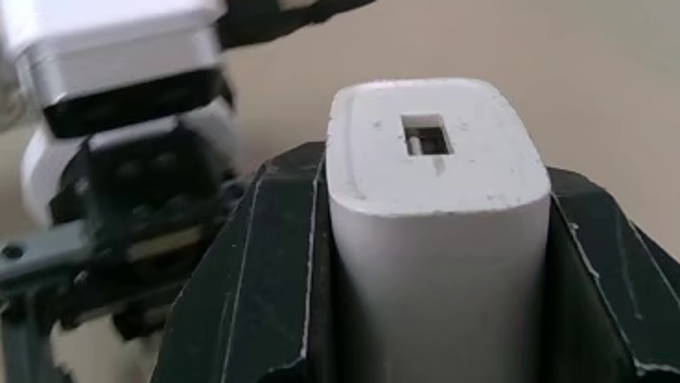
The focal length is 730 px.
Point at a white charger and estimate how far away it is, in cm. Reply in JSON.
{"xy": [435, 170], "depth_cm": 7.4}
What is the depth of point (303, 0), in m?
0.210
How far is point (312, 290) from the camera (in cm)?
6.4
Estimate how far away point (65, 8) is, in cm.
16.1
